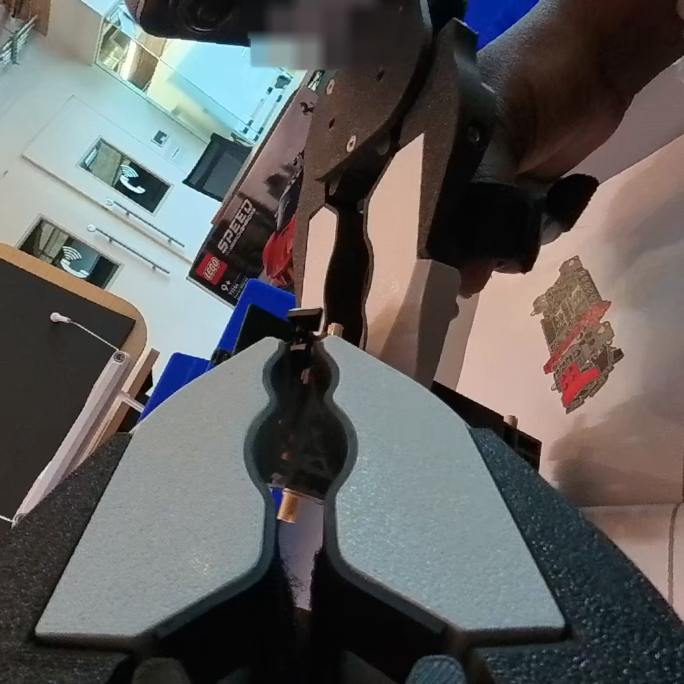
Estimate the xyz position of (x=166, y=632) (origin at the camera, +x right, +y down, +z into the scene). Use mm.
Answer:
(-21, 35, 60)

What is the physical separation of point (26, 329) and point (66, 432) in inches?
5.07

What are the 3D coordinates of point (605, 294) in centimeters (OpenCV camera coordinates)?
(11.5, -2.0, 25.4)

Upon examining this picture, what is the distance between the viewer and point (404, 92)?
0.174m

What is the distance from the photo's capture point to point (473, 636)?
63mm

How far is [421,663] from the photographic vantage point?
5.9 cm

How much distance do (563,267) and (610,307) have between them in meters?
0.050

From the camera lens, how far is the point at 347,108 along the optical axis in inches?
8.13

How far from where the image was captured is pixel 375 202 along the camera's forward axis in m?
0.182

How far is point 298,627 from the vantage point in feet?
0.531

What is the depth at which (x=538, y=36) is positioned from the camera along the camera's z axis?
19.8cm

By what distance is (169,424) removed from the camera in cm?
9.4

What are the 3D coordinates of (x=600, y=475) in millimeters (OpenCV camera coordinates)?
(92, 49, 201)

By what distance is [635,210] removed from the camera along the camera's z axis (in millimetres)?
270
